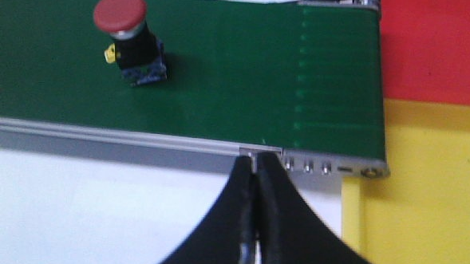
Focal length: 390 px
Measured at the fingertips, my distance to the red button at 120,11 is twenty-two centimetres.
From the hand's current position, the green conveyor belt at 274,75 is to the right.
